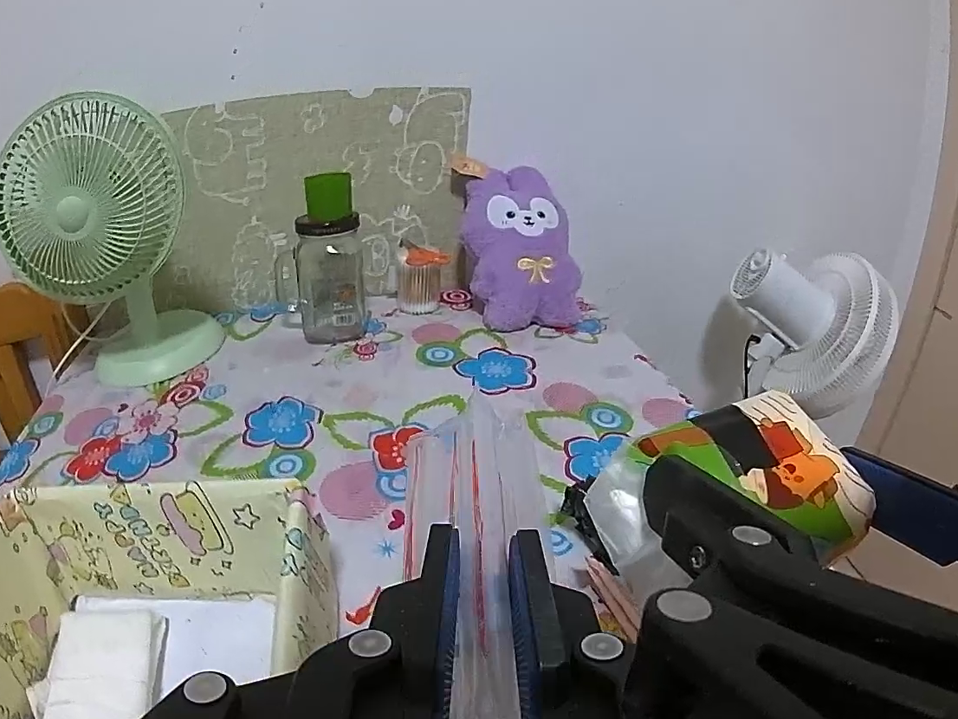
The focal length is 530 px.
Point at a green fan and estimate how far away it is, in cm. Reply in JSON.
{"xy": [89, 175], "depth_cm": 34.5}
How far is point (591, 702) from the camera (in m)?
0.07
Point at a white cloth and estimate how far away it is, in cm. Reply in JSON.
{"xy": [99, 687], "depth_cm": 19.5}
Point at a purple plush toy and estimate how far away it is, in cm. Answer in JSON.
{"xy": [527, 276], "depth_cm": 60.1}
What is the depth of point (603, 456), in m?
0.43
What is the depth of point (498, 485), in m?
0.14
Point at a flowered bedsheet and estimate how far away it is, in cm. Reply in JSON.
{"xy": [277, 405], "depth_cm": 47.8}
